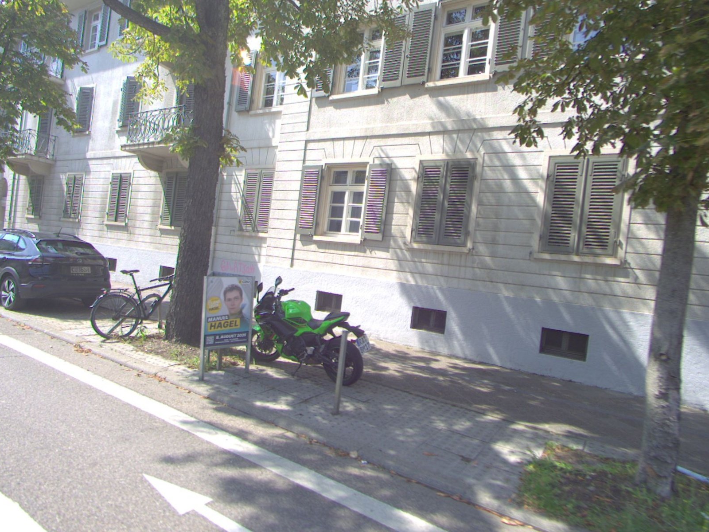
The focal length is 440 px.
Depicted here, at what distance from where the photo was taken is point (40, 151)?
63.0ft

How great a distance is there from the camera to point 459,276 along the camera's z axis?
28.5 ft

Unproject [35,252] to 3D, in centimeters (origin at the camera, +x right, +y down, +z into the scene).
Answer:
(-606, -25, 839)

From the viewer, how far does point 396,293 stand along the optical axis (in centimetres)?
934

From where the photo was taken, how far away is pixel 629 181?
354 centimetres

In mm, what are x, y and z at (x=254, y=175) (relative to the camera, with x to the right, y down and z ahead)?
(-2807, -2447, 12413)

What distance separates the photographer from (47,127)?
63.1ft

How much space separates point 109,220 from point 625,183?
1678cm

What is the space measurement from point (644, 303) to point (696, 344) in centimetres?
89

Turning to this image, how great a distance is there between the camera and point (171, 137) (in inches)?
254

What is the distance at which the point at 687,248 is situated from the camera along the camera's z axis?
349 centimetres

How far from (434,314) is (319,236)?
3460mm

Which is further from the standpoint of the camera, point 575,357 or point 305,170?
point 305,170

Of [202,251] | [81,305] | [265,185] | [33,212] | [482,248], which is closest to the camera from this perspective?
[202,251]

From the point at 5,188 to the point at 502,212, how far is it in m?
24.5

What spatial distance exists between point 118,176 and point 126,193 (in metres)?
0.89

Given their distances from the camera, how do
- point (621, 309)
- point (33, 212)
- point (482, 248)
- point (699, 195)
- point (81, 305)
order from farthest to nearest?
point (33, 212), point (81, 305), point (482, 248), point (621, 309), point (699, 195)

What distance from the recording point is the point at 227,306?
217 inches

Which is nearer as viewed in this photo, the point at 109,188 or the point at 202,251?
the point at 202,251

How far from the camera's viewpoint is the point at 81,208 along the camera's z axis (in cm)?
1728

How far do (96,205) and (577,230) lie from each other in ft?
54.1

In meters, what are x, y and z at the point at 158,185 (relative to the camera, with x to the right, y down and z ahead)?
(-6.52, -2.59, 14.71)

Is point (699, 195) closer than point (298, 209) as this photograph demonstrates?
Yes
